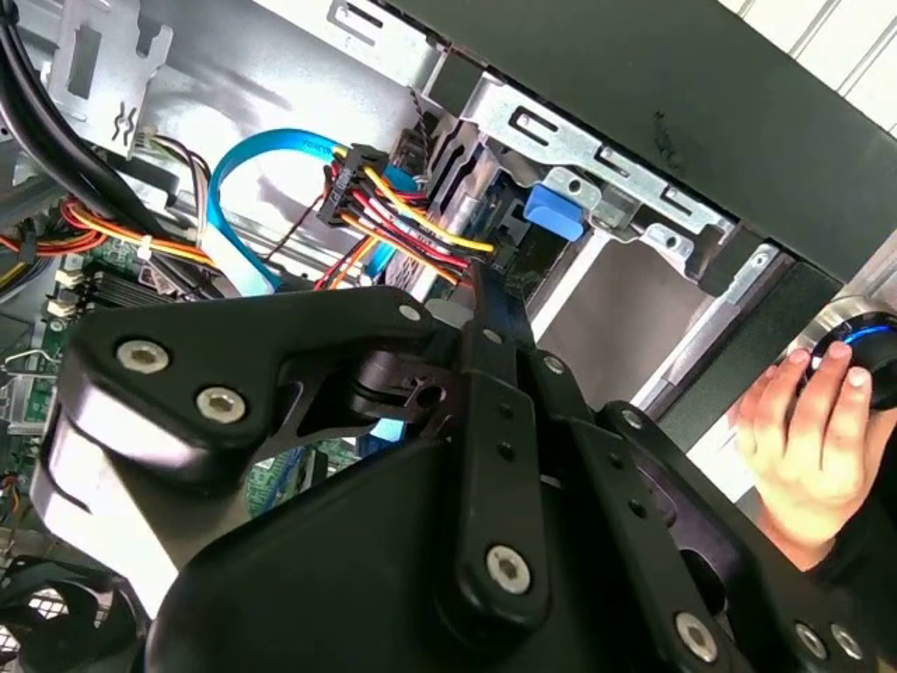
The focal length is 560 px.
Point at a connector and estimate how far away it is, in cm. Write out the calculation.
Location: (362, 157)
Edges: (334, 227), (373, 149)
Apparent size = sqrt((373 - 334)^2 + (227 - 149)^2) = 87 px
True size ≈ 2.5 cm
Depth = focal length * true size / apparent size = 560 * 2.5 / 87 = 16.1 cm
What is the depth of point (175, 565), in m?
0.06
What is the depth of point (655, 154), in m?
0.14
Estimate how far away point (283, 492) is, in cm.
35.6
